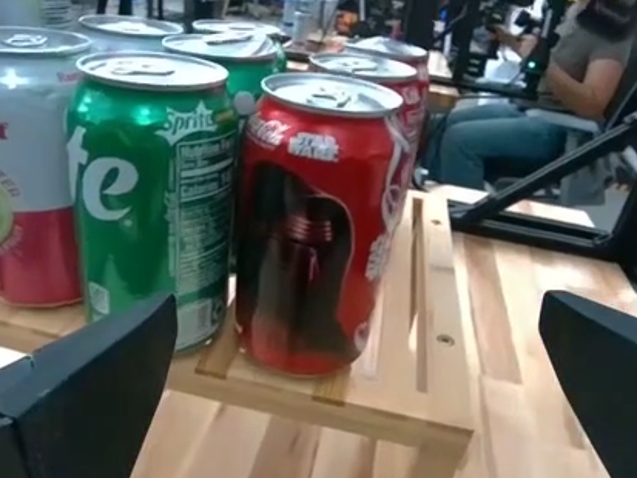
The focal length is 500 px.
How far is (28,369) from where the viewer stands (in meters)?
0.07

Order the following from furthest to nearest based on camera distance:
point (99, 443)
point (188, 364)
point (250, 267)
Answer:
point (188, 364) > point (250, 267) > point (99, 443)

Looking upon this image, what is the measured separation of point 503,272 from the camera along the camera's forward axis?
673 millimetres

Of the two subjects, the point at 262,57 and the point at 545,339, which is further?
the point at 262,57

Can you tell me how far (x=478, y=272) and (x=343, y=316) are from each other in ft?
1.65

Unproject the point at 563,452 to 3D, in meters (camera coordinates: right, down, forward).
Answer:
(0.206, 0.179, 0.420)

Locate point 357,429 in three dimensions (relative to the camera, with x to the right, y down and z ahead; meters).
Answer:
(0.017, 0.085, 0.225)

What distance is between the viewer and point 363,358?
243mm

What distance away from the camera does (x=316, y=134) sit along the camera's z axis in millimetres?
168

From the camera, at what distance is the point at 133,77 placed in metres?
0.17

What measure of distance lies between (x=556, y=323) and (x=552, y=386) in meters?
0.45

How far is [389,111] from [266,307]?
9.1 cm

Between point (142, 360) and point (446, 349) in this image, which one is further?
point (446, 349)

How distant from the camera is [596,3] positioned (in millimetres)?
280

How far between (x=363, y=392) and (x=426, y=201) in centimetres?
23.3

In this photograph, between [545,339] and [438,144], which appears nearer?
[545,339]

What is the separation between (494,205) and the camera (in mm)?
741

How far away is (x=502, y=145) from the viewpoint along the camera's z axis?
1735mm

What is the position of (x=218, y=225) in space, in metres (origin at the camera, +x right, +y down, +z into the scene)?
(-0.041, -0.005, 0.202)

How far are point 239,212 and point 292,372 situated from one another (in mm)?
73

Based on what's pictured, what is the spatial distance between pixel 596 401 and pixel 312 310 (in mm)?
121

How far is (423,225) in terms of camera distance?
380mm

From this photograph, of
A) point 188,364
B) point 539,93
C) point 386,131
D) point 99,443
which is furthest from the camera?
point 539,93
